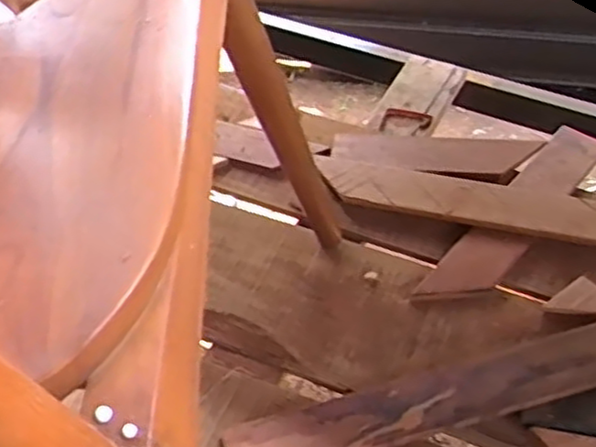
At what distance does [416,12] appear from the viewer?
1959mm

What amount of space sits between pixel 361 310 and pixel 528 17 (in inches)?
53.36

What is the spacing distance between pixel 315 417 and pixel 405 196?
308 mm

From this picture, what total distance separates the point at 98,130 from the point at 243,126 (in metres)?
0.625

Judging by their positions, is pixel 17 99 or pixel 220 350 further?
pixel 220 350

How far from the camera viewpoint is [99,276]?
1.071 ft

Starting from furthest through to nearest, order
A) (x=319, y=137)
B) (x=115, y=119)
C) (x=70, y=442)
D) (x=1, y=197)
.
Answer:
(x=319, y=137), (x=115, y=119), (x=1, y=197), (x=70, y=442)

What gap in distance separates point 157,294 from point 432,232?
0.606m

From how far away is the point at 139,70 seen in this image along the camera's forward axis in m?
0.433

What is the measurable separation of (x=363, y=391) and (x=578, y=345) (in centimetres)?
24.0

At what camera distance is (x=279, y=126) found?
79.9 cm

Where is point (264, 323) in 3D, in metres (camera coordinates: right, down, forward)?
(-0.038, 0.113, 0.813)

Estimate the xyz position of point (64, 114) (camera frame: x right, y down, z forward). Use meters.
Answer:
(-0.134, -0.062, 0.407)

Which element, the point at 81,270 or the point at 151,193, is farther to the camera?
the point at 151,193

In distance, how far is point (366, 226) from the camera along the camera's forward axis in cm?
91.0

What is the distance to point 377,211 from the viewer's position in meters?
0.913

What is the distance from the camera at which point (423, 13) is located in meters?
1.961

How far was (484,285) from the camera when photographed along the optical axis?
0.837 meters

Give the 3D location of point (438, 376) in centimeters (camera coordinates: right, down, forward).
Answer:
(14.8, 16.1, 76.8)

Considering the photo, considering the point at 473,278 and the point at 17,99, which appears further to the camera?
the point at 473,278

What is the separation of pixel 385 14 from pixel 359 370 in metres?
1.424

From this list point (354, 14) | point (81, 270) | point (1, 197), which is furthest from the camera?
point (354, 14)

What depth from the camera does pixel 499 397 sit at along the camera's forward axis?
73.5cm
